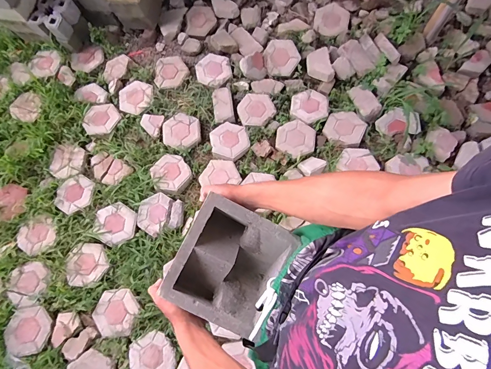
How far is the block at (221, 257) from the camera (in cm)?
55.2
